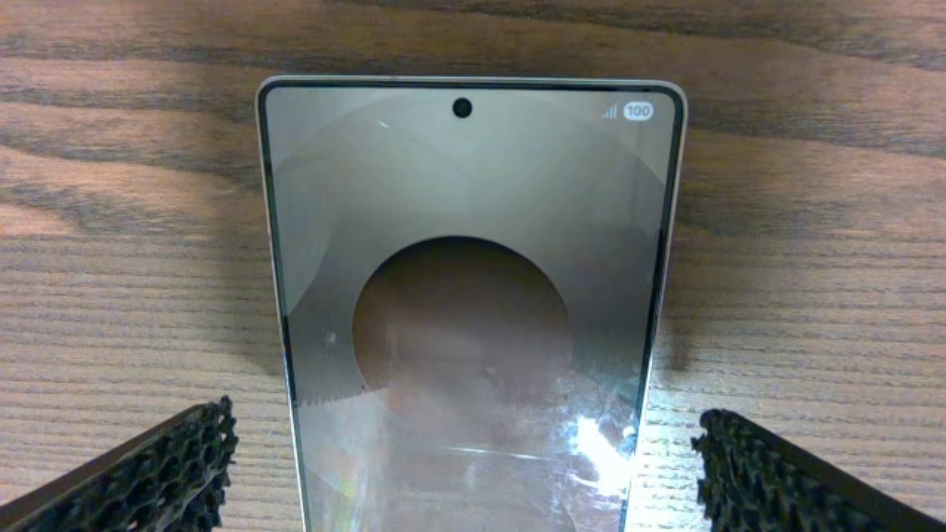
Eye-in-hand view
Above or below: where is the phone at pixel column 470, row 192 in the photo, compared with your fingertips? Above
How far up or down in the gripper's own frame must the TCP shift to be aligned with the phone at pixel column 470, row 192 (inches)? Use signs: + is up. 1.8
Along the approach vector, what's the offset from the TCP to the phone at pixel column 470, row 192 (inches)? 0.6
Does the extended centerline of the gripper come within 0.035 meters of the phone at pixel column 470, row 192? No
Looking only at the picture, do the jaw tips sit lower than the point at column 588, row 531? No
